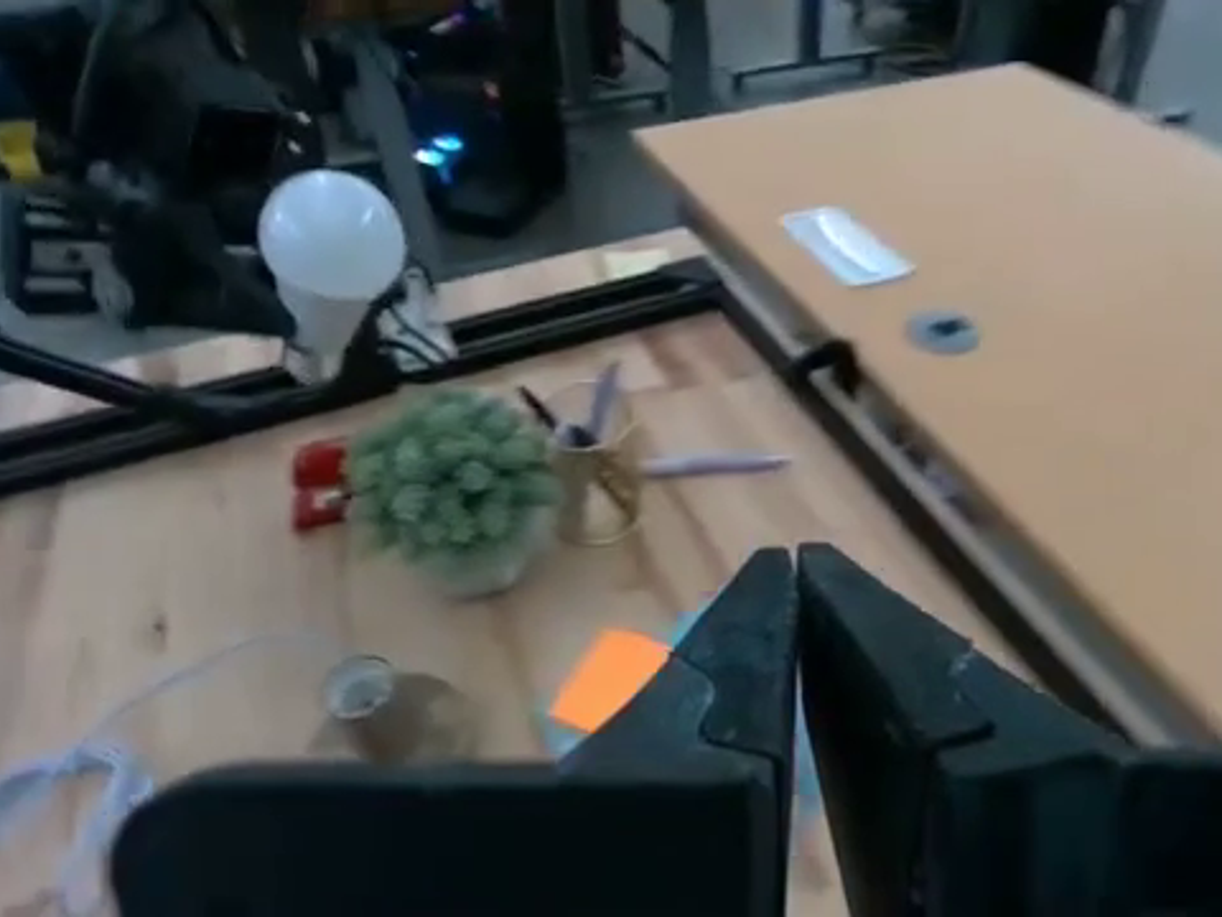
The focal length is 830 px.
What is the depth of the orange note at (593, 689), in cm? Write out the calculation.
Real span ≈ 7.8 cm
Endpoints: (560, 722), (645, 638)
Span in the image = sqrt((645 - 560)^2 + (722 - 638)^2) = 120 px
Depth = focal length * real span / span in the image = 830 * 7.8 / 120 = 54.0 cm
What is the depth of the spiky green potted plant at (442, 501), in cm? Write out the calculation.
Real span ≈ 12.8 cm
Endpoints: (406, 560), (506, 402)
Span in the image = sqrt((506 - 406)^2 + (560 - 402)^2) = 187 px
Depth = focal length * real span / span in the image = 830 * 12.8 / 187 = 56.8 cm
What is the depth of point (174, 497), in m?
0.697
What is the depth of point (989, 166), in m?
1.132
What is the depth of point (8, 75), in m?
0.379
